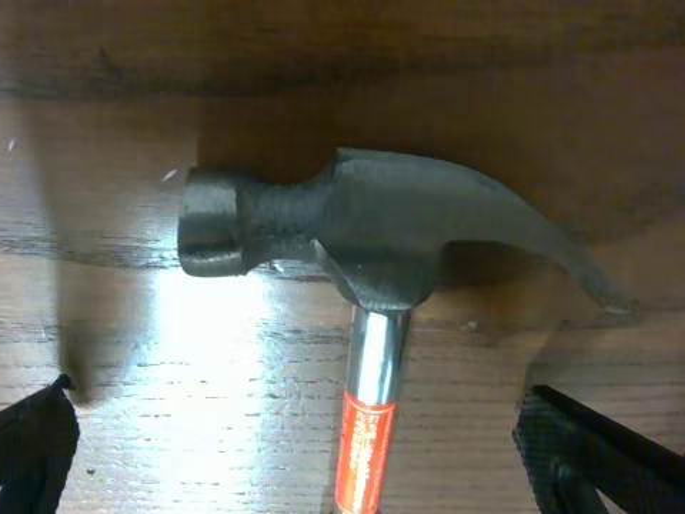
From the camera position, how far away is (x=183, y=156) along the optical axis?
7.2cm

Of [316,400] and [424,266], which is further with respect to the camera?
[316,400]

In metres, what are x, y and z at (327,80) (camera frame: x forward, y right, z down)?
(0.069, -0.002, -0.026)

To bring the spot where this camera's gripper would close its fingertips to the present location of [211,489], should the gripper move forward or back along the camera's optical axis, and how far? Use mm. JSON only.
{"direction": "forward", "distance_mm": 19}

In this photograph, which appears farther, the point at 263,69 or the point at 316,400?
the point at 316,400

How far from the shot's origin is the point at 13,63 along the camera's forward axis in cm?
6.3

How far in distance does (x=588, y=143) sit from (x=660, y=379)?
0.059m

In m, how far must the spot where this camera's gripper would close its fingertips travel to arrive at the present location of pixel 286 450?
0.018

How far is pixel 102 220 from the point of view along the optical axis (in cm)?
7.6

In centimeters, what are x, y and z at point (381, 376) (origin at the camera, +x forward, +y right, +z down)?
(8.4, 0.7, 2.1)

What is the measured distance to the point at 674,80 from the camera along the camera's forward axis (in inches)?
2.90

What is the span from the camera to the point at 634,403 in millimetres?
108

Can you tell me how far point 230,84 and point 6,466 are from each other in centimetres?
7.1

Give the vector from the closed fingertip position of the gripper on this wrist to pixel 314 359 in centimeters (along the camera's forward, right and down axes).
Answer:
(0.1, 0.5, -1.4)

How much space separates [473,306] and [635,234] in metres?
0.030

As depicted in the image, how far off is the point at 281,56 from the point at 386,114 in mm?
18

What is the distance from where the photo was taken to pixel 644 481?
6.6cm

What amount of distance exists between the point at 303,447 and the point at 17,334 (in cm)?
6.7

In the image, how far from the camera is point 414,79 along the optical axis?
0.229 feet

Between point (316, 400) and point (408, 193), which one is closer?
point (408, 193)

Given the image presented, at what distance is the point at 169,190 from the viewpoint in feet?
0.245

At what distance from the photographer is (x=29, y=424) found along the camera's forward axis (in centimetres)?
7.5

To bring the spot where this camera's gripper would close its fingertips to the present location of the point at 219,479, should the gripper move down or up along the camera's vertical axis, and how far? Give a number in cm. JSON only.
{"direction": "down", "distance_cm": 2.1}

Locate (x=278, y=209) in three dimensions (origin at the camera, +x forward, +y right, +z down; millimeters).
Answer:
(68, -10, -7)
